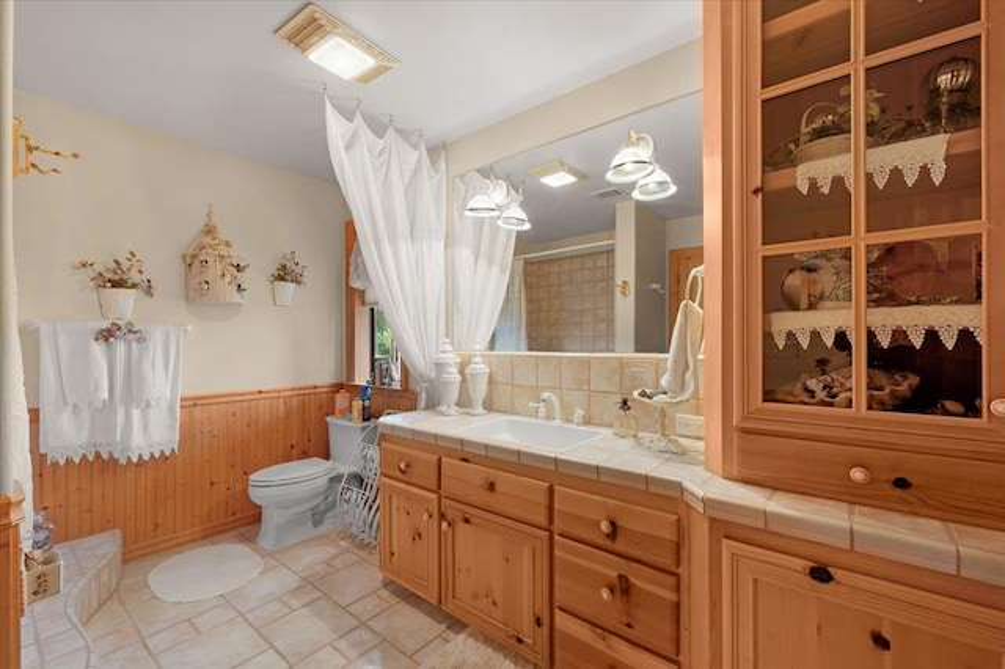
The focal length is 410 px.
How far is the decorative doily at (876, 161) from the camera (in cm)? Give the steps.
Opposite edges: (795, 169), (945, 159)
Real size ≈ 36.6 cm
Size in pixels = √((945 - 795)² + (169 - 159)²) = 150 px
Distance = focal length · real size / size in pixels = 410 · 36.6 / 150 = 100.0 cm
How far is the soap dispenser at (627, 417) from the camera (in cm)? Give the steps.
Opposite edges: (626, 397), (626, 438)
Real size ≈ 16.9 cm
Size in pixels = 438 - 397 = 41 px
Distance = focal length · real size / size in pixels = 410 · 16.9 / 41 = 169.0 cm
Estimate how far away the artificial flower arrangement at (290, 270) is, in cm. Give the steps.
Opposite edges: (270, 275), (305, 275)
Real size ≈ 25.7 cm
Size in pixels = 305 - 270 = 35 px
Distance = focal length · real size / size in pixels = 410 · 25.7 / 35 = 301.1 cm
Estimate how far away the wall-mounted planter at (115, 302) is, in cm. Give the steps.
Opposite edges: (97, 295), (137, 295)
Real size ≈ 21.7 cm
Size in pixels = 137 - 97 = 40 px
Distance = focal length · real size / size in pixels = 410 · 21.7 / 40 = 222.4 cm
